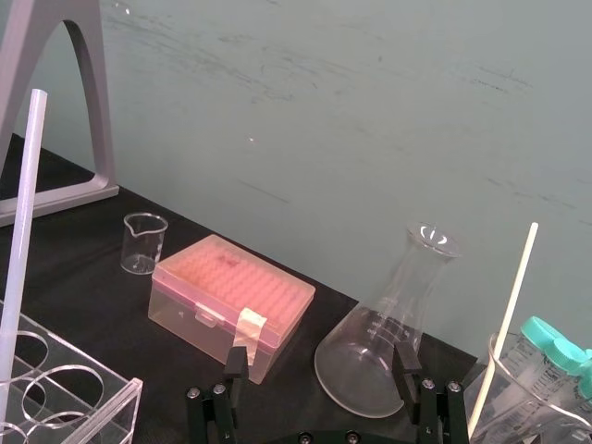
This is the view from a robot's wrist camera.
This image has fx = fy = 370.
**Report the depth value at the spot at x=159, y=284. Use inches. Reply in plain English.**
The distance between the lens and the spot at x=159, y=284 is 11.3 inches.

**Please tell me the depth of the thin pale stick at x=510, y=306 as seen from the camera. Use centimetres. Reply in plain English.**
The thin pale stick at x=510, y=306 appears at a camera distance of 28.1 centimetres.

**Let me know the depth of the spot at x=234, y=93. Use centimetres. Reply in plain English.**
The spot at x=234, y=93 appears at a camera distance of 67.4 centimetres.

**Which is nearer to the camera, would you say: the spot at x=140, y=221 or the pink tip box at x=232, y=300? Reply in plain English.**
Between the spot at x=140, y=221 and the pink tip box at x=232, y=300, the one closer to the camera is the pink tip box at x=232, y=300.

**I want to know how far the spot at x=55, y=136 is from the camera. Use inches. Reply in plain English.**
The spot at x=55, y=136 appears at a camera distance of 33.2 inches.

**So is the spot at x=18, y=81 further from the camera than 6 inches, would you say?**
yes

